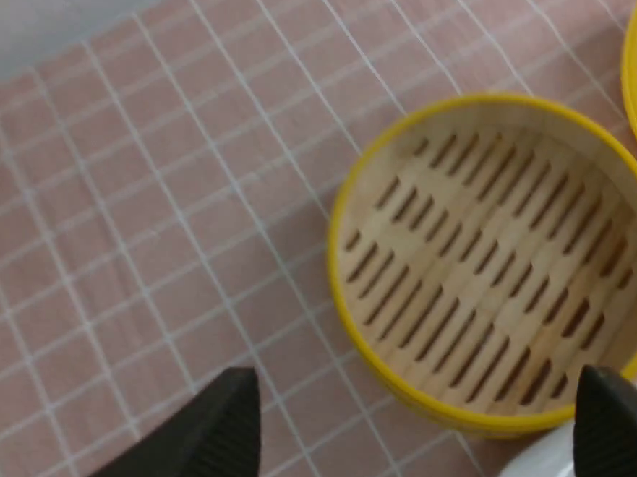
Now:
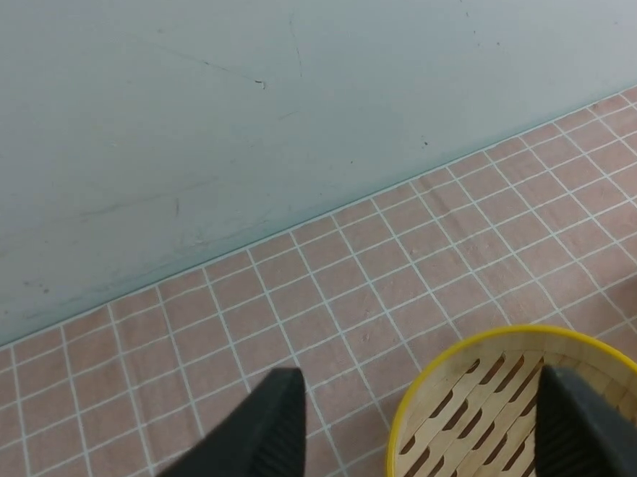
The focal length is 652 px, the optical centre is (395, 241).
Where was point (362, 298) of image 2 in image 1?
[284, 70]
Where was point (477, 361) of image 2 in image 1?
[425, 141]
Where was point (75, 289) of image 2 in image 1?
out of view
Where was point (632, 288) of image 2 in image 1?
[601, 40]
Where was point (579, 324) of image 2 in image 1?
[541, 89]
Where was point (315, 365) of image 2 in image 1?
[239, 155]
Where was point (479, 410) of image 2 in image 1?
[429, 196]
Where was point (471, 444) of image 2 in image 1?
[424, 235]
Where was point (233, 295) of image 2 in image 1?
[128, 74]
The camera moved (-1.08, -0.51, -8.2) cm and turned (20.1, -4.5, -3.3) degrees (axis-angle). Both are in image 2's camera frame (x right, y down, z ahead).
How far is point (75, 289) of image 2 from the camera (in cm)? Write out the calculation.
Match in image 1: out of view, so can't triangulate
Estimated depth: about 63.8 cm
